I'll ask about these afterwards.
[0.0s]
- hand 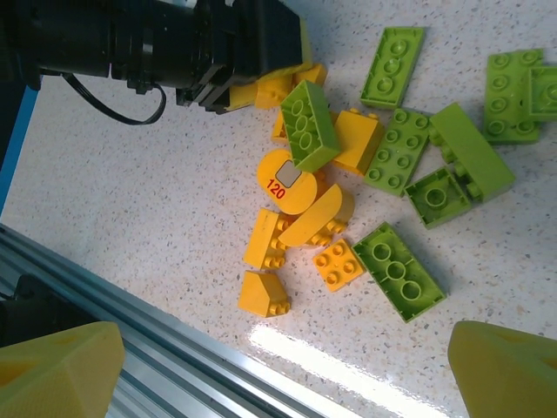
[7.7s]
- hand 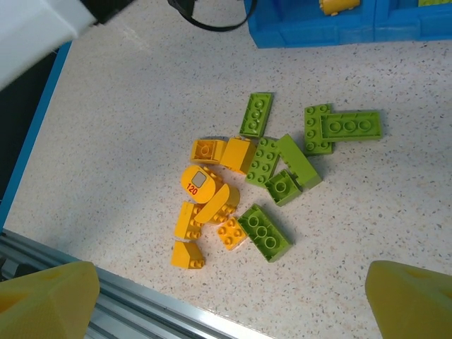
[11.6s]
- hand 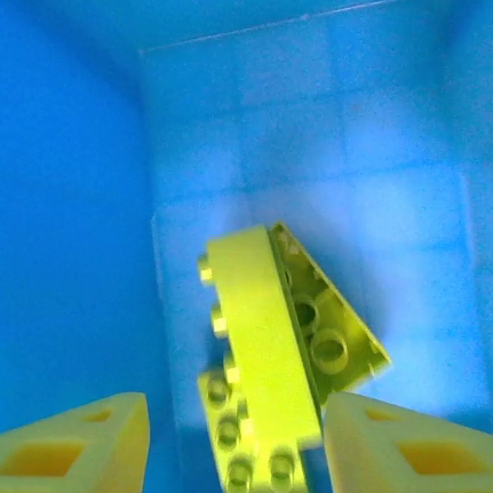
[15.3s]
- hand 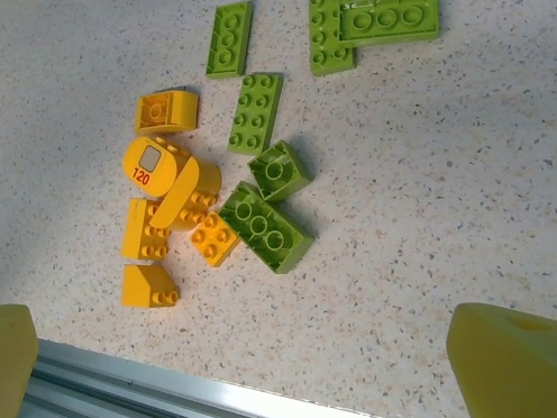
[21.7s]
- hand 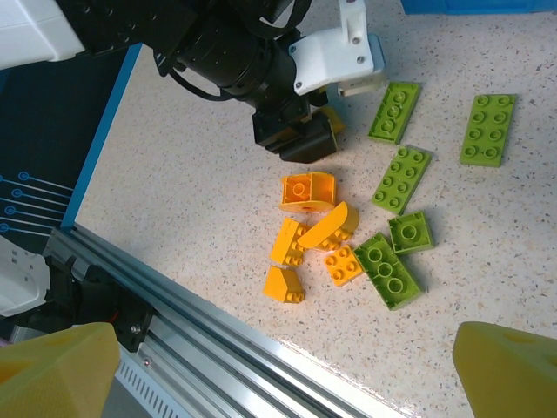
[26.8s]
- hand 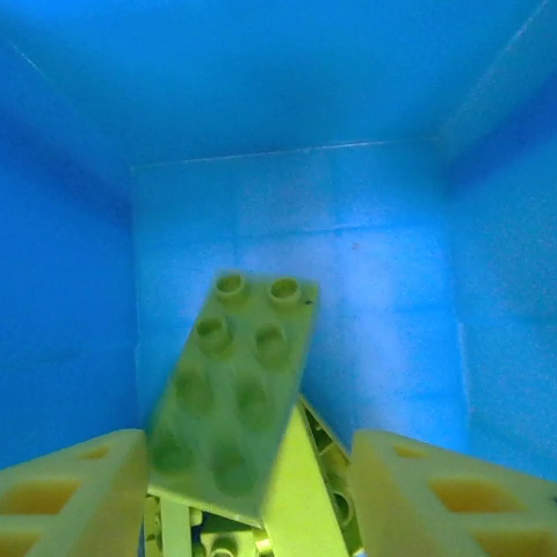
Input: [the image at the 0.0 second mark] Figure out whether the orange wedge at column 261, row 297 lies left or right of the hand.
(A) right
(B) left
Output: B
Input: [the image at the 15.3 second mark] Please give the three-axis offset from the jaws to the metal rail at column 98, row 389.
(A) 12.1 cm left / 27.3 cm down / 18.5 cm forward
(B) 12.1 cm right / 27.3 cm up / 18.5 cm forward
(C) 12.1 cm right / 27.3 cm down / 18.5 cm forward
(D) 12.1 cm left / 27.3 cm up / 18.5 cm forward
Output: A
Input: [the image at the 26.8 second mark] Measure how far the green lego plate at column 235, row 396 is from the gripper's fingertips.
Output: 1.8 cm
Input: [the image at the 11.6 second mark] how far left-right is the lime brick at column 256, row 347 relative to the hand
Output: 0.6 cm right
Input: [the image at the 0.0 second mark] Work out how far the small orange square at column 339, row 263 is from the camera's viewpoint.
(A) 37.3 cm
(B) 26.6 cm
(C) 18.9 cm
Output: B
